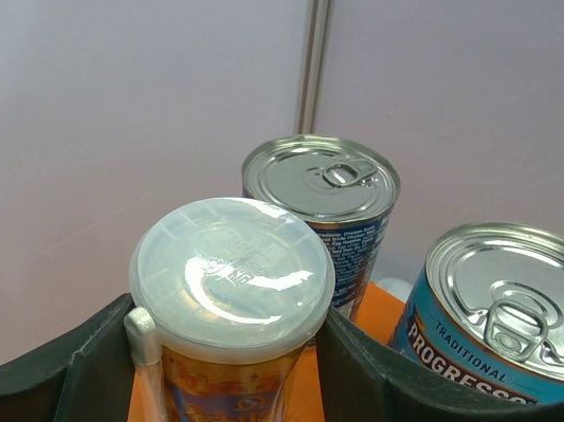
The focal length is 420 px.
Using only one horizontal arrow key, which one, left or right, walks a crosshair from the tall can at (334,182) onto the small white-topped can at (231,275)?
left

Were both items moved onto the same ray from the camera without changing their distances, which would be the occluded one, the small white-topped can at (231,275) or the tall can at (334,182)?
the tall can

Assuming the small white-topped can at (231,275) and the tall can at (334,182) were identical in real size, which would cover more pixels, the tall can at (334,182) or the small white-topped can at (231,275)?
the small white-topped can

Which side of the small white-topped can at (231,275) needs a block so the tall can at (334,182) can't slide sideways into it, right or left, from the camera's view?
right

